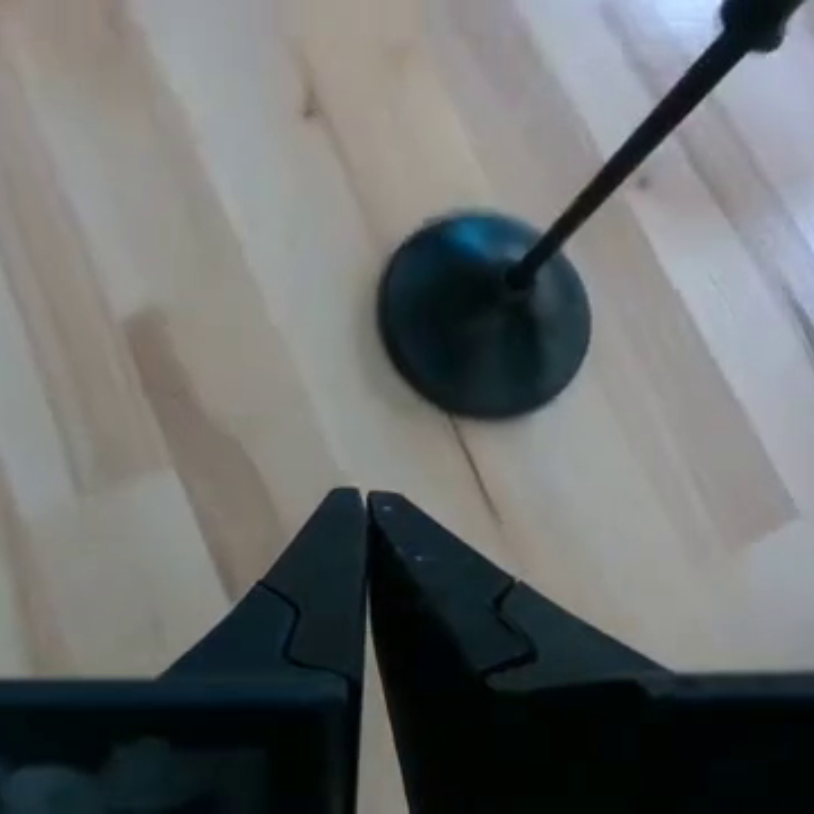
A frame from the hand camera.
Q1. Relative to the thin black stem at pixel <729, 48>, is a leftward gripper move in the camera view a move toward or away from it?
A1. Away from.

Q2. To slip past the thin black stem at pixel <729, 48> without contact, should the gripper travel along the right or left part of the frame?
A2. Left.

